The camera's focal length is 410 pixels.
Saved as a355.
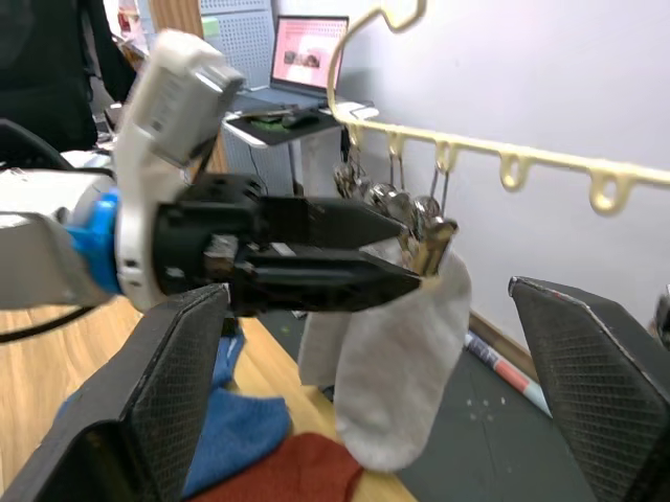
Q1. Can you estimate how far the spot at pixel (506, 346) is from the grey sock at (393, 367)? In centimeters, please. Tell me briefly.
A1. Somewhere around 93.4 cm.

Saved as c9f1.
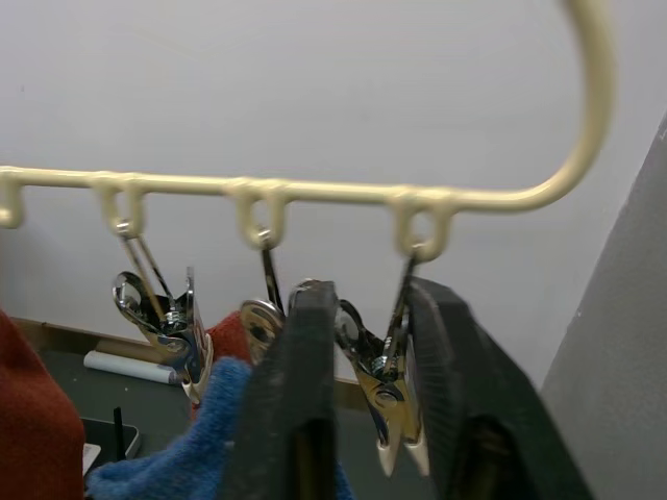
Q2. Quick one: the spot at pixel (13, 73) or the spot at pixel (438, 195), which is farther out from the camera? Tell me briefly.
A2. The more distant is the spot at pixel (13, 73).

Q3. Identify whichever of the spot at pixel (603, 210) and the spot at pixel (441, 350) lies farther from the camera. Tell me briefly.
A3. The spot at pixel (603, 210) is further away.

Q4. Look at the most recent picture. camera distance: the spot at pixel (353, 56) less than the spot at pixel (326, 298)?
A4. No.

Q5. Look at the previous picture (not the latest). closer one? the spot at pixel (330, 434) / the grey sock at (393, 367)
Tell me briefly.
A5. It looks like the grey sock at (393, 367) is nearer.

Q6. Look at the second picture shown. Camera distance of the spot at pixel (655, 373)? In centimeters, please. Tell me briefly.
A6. The spot at pixel (655, 373) sits about 65.4 cm away.

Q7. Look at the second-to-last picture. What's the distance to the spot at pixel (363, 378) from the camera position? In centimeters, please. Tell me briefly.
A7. 28.9 cm, roughly.

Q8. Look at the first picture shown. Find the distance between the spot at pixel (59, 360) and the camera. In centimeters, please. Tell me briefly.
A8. Looks like 41.3 cm.

